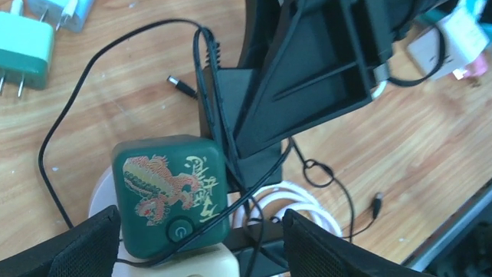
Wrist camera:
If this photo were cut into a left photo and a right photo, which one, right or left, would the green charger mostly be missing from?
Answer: Right.
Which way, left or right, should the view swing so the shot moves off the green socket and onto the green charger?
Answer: Left.
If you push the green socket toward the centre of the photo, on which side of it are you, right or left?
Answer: Left.
